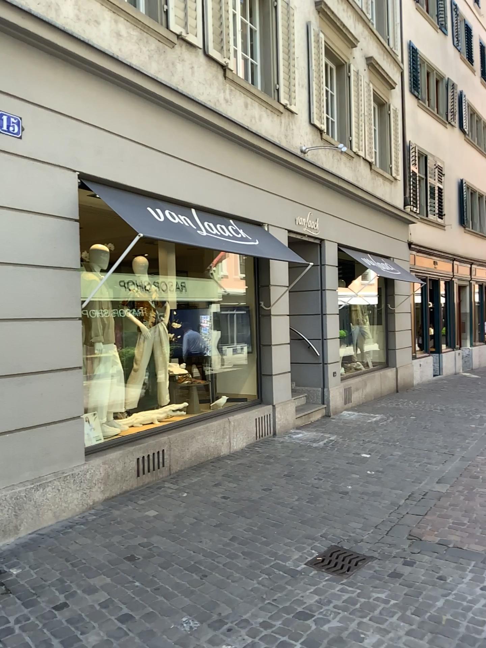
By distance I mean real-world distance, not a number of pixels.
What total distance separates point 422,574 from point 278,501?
1.53m

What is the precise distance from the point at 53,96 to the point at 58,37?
1.38 ft

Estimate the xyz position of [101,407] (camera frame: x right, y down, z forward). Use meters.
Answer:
(-1.27, 0.76, 4.80)

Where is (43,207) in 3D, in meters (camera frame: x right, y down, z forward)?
(-1.55, -0.88, 4.16)

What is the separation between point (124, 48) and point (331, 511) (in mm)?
4292

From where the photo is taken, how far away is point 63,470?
4.28m

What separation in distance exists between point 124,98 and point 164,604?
13.3 ft

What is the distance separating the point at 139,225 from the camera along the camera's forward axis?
4844mm

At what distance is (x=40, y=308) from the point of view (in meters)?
4.13

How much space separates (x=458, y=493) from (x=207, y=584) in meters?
2.60

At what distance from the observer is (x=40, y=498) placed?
4059 mm

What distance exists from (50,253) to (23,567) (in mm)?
2235

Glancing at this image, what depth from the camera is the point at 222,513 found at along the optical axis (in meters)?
4.35

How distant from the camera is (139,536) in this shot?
3898mm

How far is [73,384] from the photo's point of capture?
4352mm

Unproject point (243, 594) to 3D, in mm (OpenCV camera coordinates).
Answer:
(-6, 1590, 3146)

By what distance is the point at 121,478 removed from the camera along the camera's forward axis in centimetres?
484

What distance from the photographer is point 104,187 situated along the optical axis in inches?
181
